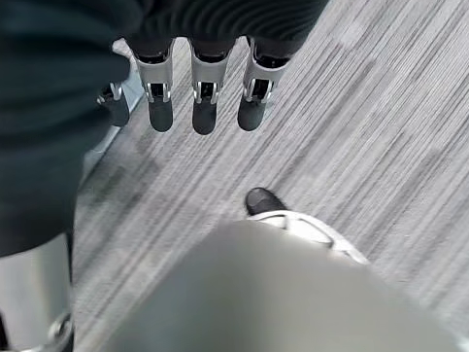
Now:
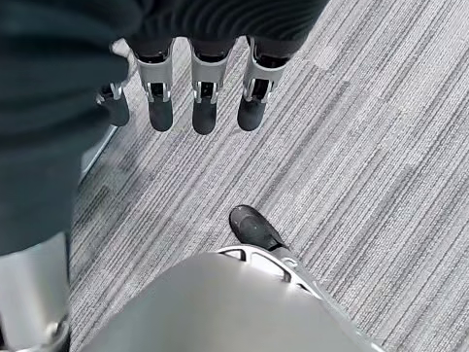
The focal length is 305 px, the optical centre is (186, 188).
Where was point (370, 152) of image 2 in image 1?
[394, 134]
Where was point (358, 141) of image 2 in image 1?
[382, 123]
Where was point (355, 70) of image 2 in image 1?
[383, 47]
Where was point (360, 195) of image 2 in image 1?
[382, 179]
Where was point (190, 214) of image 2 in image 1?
[206, 196]
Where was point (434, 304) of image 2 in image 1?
[452, 291]
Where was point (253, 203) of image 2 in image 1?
[270, 186]
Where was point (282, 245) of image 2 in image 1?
hidden
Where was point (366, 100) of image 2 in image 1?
[393, 80]
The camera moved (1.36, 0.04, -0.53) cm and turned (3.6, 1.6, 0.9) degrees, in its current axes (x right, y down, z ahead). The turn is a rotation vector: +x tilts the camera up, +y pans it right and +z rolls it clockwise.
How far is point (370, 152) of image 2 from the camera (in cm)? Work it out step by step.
Same point in image 1: (394, 134)
Lens distortion: small
Corrected for the turn = (394, 134) rotated by (-3.6, -1.6, -0.9) degrees = (379, 151)
Shift in x = 379 - 370 = 9 px, too small to triangulate
Depth by eye ≈ 55.6 cm
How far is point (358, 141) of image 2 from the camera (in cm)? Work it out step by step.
Same point in image 1: (382, 123)
Lens distortion: small
Corrected for the turn = (382, 123) rotated by (-3.6, -1.6, -0.9) degrees = (367, 141)
Shift in x = 367 - 358 = 9 px, too small to triangulate
Depth by eye ≈ 56.2 cm
